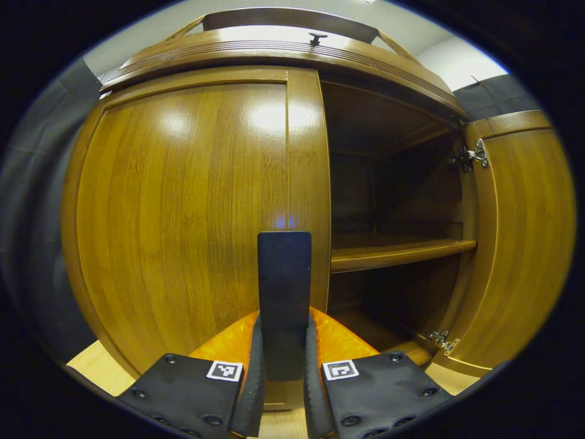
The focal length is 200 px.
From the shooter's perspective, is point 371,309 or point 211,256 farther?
point 371,309

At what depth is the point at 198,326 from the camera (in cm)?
13.1

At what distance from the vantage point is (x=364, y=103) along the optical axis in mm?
206

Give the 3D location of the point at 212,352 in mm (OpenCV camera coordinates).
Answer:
(-40, 79, 72)

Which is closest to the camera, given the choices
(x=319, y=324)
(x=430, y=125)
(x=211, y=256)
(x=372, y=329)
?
(x=319, y=324)

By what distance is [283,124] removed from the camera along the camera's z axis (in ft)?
0.477

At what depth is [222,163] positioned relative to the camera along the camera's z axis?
13.7 cm

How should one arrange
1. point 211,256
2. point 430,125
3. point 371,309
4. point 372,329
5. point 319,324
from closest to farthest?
point 319,324 < point 211,256 < point 430,125 < point 372,329 < point 371,309

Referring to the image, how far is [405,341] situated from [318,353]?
41.0 centimetres

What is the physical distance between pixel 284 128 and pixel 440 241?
28.2 cm

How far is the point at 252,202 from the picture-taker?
0.141m

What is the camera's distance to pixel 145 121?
12.1 centimetres

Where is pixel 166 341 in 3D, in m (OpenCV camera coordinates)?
(-0.120, 0.134, 0.123)

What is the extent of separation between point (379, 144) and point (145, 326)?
51.1 cm

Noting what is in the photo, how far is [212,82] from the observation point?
13.0 centimetres

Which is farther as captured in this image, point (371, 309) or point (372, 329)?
point (371, 309)

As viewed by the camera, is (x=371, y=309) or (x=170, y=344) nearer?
(x=170, y=344)

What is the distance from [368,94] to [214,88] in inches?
7.09

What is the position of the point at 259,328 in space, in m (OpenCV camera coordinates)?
(-0.020, 0.079, 0.104)

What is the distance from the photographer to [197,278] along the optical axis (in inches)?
5.23

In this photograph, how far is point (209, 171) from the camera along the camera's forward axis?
0.442ft

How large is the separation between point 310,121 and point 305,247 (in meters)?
0.119

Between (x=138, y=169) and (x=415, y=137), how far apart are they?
0.424 m
